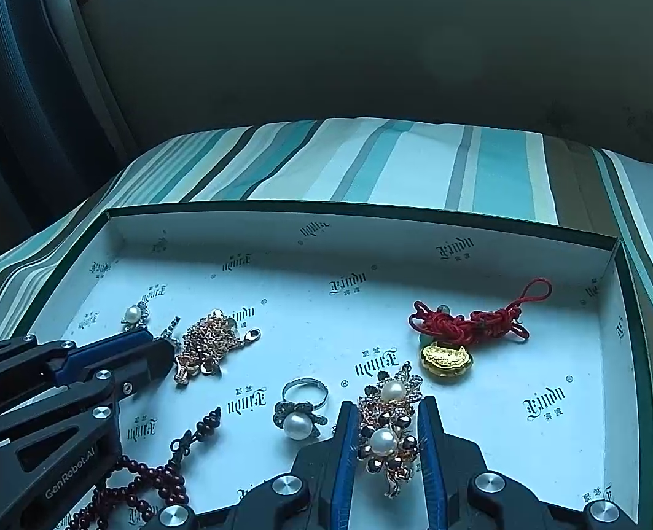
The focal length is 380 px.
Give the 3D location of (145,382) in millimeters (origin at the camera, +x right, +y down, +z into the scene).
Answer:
(-84, 49, 150)

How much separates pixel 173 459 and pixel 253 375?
0.177ft

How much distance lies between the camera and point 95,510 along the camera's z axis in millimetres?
122

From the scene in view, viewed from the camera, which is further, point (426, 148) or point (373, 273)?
point (426, 148)

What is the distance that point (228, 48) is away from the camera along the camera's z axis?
0.58 metres

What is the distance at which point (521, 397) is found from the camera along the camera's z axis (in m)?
0.13

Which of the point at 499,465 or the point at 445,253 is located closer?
the point at 499,465

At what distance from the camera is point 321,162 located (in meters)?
0.30

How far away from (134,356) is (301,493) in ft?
0.40

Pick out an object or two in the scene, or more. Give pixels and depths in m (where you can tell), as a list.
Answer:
- pearl-and-crystal brooch (387, 439): 0.105 m
- pearl ring (298, 414)
- gold lock (446, 362): 0.141 m

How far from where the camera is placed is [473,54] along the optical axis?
46.0 centimetres

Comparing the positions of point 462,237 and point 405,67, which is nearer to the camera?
point 462,237

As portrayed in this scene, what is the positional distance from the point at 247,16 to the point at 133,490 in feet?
2.15

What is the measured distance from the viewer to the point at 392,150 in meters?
0.28

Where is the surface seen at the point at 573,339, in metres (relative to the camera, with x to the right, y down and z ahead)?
(0.109, 0.031, 0.138)

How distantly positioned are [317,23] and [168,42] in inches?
12.39

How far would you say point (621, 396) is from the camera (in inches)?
3.99

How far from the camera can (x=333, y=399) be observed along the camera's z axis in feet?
0.48
